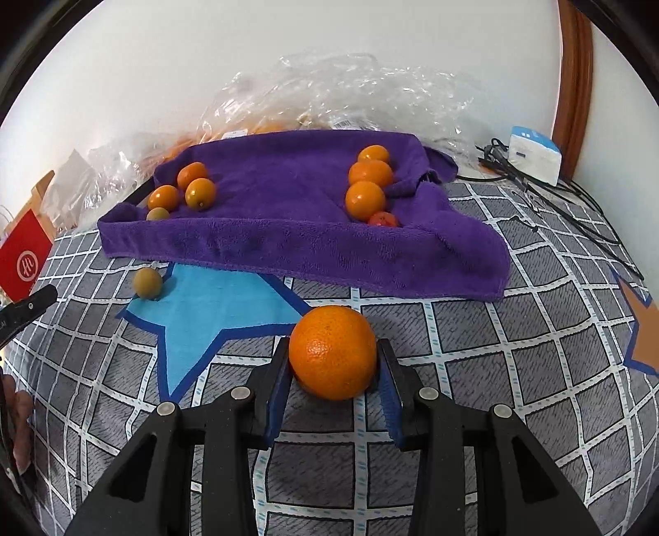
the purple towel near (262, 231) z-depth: 146 millimetres
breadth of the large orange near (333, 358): 36 millimetres
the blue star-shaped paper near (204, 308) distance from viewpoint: 151 millimetres
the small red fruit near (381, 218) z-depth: 166 millimetres
